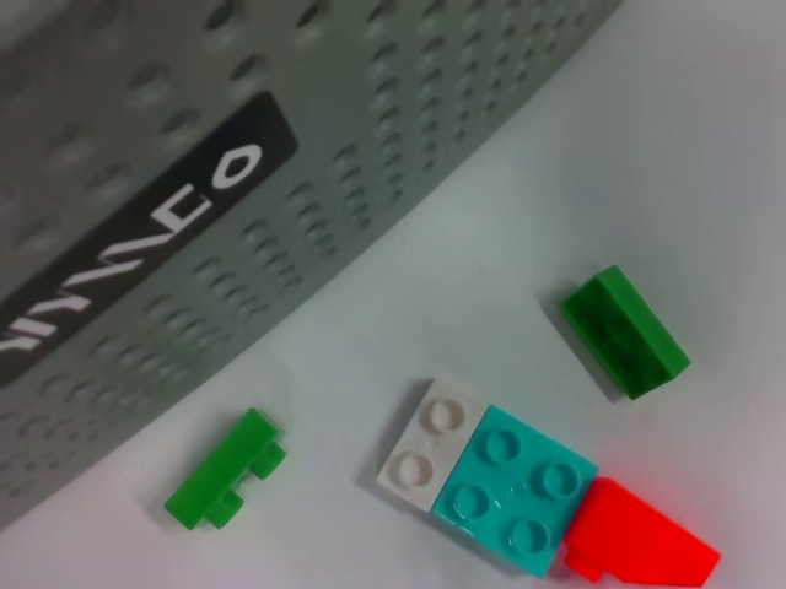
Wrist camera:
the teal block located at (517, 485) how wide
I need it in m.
0.031
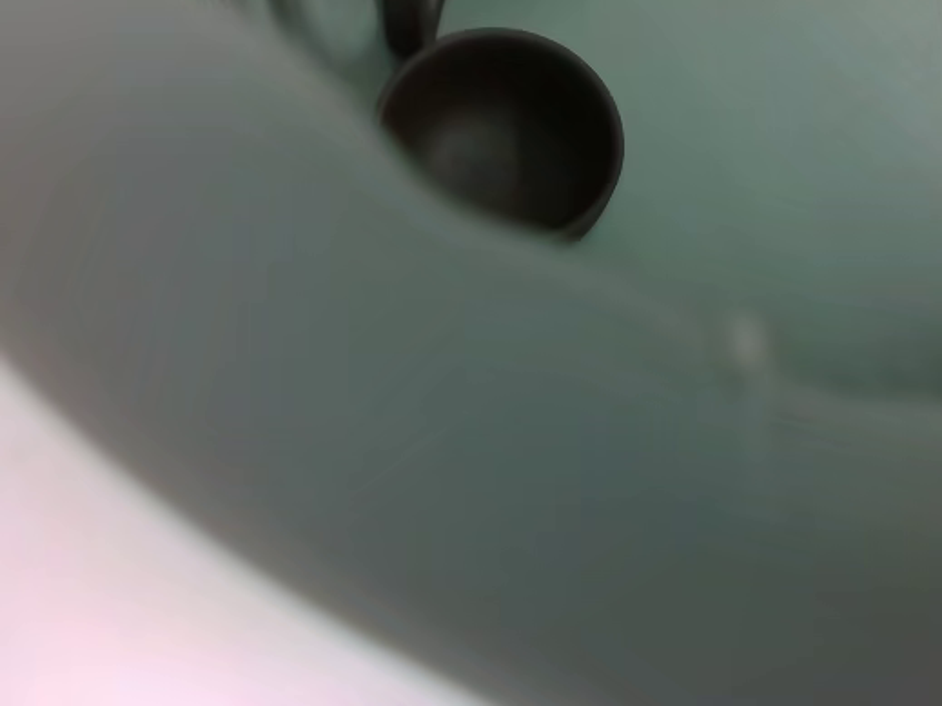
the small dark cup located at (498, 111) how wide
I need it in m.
0.050
